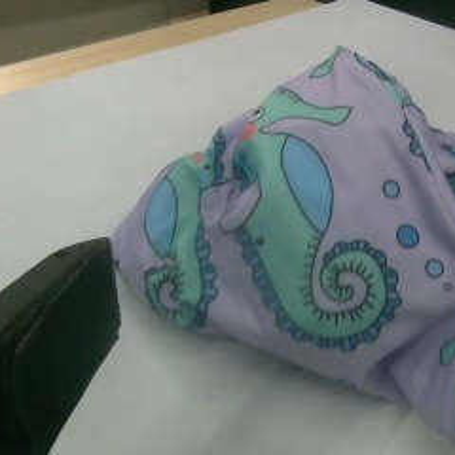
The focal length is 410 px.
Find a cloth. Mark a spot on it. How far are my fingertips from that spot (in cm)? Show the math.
Where the fingertips would meet: pixel (301, 255), depth ≈ 11.4 cm
Cloth: pixel (319, 256), depth ≈ 13.8 cm
Forward = object depth − fingertip depth = 13.8 − 11.4 = 2.4 cm
Right of the fingertips ≈ 0.8 cm
Down from the fingertips ≈ 0.2 cm
Total distance = √(forward² + right² + down²) = √(2.4² + 0.8² + 0.2²) = 2.5 cm
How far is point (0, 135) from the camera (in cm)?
27.8
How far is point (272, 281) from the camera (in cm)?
14.4
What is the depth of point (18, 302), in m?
0.066
